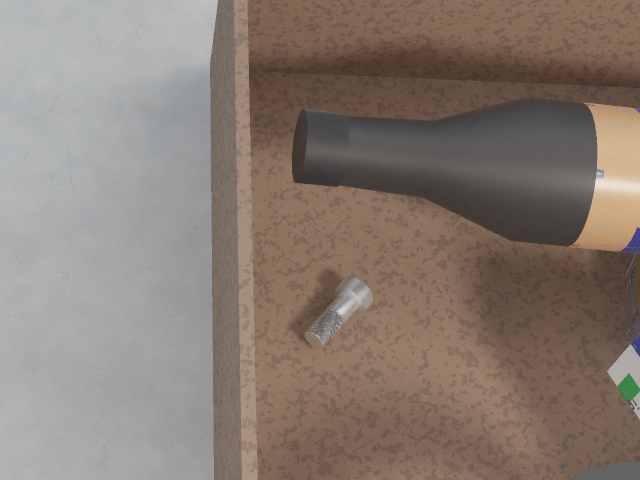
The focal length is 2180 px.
(1) is the bottle at x=494, y=167 further away than 60 centimeters from cam
Solution: Yes.
(2) How far apart, point to point, are the bolt at x=340, y=310 and the point at x=142, y=155?
Solution: 12.0 centimeters.
(3) Depth estimate for the bolt at x=340, y=310, please.
Solution: 91.8 centimeters.
